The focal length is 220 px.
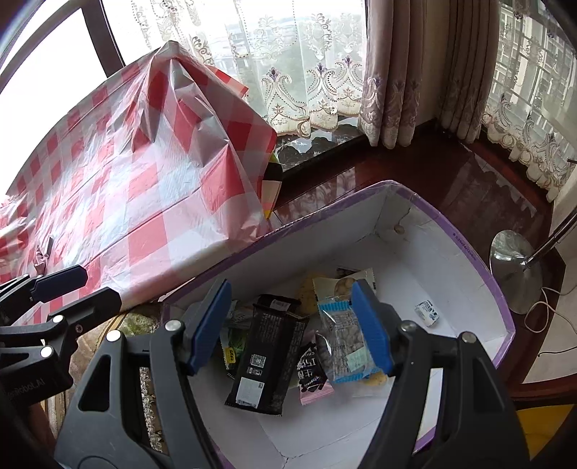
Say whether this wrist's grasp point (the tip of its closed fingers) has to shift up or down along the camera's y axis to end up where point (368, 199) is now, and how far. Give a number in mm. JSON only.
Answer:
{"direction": "up", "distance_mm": 66}

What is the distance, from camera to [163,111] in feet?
0.888

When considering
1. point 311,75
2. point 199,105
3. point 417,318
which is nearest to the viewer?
point 199,105

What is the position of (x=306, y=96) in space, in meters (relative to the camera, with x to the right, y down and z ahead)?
(0.065, -0.576, 0.880)

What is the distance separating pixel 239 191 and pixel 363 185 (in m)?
0.935

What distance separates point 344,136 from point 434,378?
43.34 inches

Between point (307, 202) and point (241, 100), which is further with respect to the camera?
point (307, 202)

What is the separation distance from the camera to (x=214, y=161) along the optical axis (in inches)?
8.95

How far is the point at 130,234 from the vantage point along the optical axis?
21.4cm

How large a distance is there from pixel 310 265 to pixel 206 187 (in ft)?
0.573

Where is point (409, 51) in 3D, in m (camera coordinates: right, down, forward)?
(0.469, -0.694, 0.589)

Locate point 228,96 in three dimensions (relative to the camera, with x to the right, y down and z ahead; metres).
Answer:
(-0.108, -0.216, 0.319)

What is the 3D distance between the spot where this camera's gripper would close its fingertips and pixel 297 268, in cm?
16.7

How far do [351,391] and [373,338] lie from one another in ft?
0.692

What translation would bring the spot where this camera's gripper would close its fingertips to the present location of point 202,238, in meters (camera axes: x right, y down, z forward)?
(-0.085, -0.023, 0.066)

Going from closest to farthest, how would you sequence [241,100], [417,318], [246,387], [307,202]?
[246,387] → [417,318] → [241,100] → [307,202]

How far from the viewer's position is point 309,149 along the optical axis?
1.071 m

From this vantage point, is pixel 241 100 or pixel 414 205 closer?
pixel 414 205

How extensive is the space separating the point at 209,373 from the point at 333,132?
45.81 inches

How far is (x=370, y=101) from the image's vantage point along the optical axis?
0.849 metres

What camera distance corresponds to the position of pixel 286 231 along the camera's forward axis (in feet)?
0.746

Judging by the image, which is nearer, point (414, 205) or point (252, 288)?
point (414, 205)

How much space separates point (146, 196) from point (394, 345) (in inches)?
11.91

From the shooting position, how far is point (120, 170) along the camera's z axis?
303 mm

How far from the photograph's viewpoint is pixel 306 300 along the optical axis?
27.2cm

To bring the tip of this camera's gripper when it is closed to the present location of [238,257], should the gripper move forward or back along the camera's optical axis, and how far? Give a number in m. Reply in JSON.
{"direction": "forward", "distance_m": 0.086}

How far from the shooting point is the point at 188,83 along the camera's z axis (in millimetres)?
232
